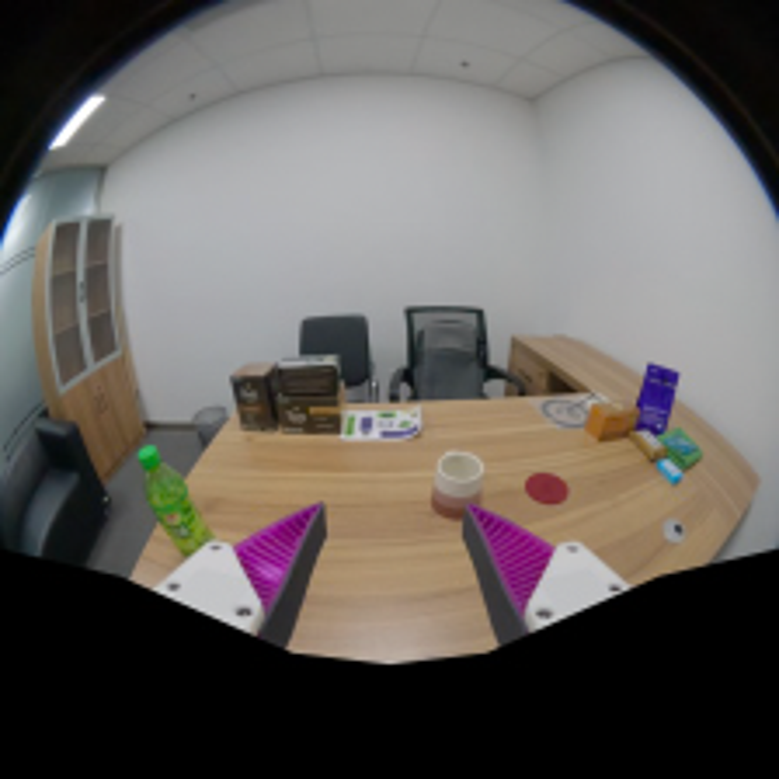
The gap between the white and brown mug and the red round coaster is 10.7 cm.
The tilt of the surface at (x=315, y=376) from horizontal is 87 degrees.
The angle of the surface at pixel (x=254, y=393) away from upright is 2 degrees.
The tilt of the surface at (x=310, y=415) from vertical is 1 degree.
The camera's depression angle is 24 degrees.
